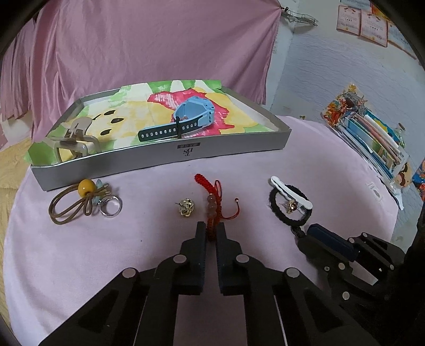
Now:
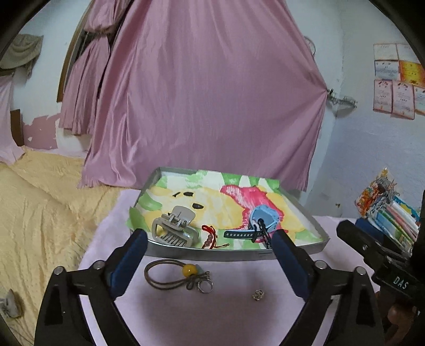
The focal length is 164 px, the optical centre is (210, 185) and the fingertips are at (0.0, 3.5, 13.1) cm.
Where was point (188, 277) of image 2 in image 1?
[83, 197]
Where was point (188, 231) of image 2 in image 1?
[85, 141]
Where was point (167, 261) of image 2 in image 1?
[72, 188]
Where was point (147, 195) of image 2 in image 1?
[62, 128]
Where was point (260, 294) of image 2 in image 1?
[189, 206]
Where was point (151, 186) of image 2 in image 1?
[70, 119]
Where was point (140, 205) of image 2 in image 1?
[50, 138]
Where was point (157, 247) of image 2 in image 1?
[53, 172]
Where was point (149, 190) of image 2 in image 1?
[67, 122]
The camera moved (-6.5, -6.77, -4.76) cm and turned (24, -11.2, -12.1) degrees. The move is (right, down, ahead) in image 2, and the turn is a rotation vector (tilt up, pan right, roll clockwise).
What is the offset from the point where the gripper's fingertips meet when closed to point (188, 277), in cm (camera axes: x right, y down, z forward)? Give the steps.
In image 1: (83, 197)
Lens distortion: too large to triangulate
Estimated depth ≈ 16.5 cm
Right of the camera ≈ -2.5 cm
Down from the camera ≈ 10.5 cm
From the fingertips = (right, down, depth) − fingertips = (-2.5, 10.5, 16.5) − (0.0, 3.5, 13.1) = (-2.5, 7.0, 3.4) cm
If I closed now, would that point be between the fingertips? no
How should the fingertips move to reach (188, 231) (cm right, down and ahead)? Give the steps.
In image 1: (85, 141)
Lens distortion: too large to triangulate
Estimated depth ≈ 21.0 cm
Right of the camera = (x − centre x) × depth / focal length = (188 − 210) × 21.0 / 164 = -2.8 cm
Down from the camera = (y − centre y) × depth / focal length = (231 − 185) × 21.0 / 164 = 5.9 cm
From the fingertips = (right, down, depth) − fingertips = (-2.8, 5.9, 21.0) − (0.0, 3.5, 13.1) = (-2.8, 2.4, 7.9) cm
If I closed now, would that point be between the fingertips? no
